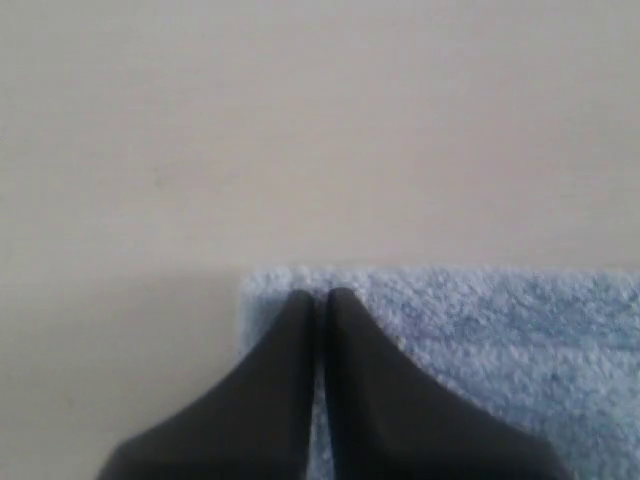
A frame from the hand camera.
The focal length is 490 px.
Question: The point at column 334, row 312 — depth?
(A) 2.8 centimeters
(B) 5.4 centimeters
(C) 10.3 centimeters
(D) 1.5 centimeters
Answer: C

Question: The point at column 193, row 104 — depth?
(A) 15.6 centimeters
(B) 33.6 centimeters
Answer: A

Question: The point at column 304, row 282 — depth?
(A) 28.6 centimeters
(B) 6.5 centimeters
(C) 60.3 centimeters
(D) 13.6 centimeters
Answer: D

Question: The point at column 77, row 349 — depth?
(A) 8.3 centimeters
(B) 38.0 centimeters
(C) 13.7 centimeters
(D) 22.9 centimeters
Answer: C

Question: The point at column 283, row 197 — depth?
(A) 10.0 centimeters
(B) 14.5 centimeters
(C) 4.8 centimeters
(D) 6.9 centimeters
Answer: B

Question: The point at column 221, row 57 — depth?
(A) 16.0 centimeters
(B) 8.0 centimeters
Answer: A

Question: Measure the point at column 304, row 282 to the point at column 221, row 57, straight line.
(A) 4.2 centimeters
(B) 7.9 centimeters
Answer: B

Question: Less than 32 centimeters between the lens and the point at column 502, row 318?
(A) Yes
(B) No
Answer: A

